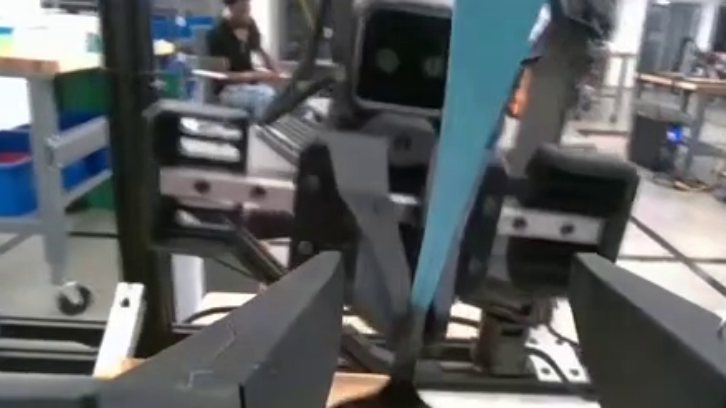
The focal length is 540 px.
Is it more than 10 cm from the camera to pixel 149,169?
Yes
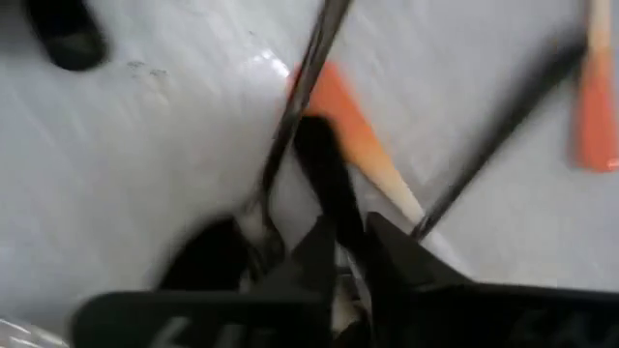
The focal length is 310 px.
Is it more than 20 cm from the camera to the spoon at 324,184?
No
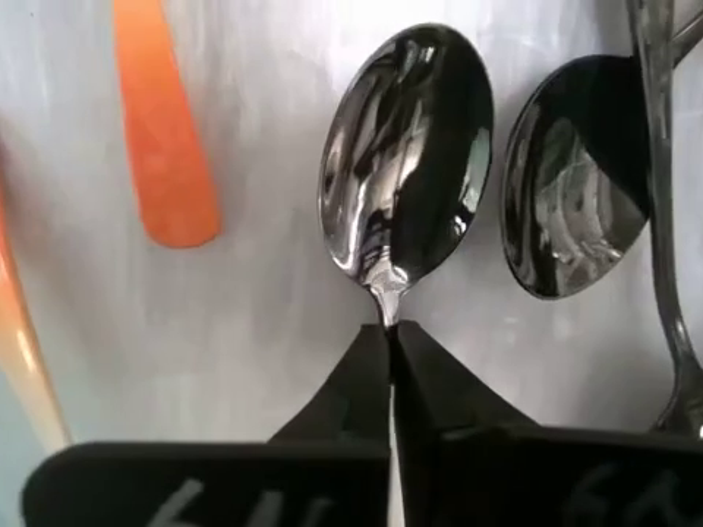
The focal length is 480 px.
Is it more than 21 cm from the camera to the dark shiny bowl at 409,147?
No
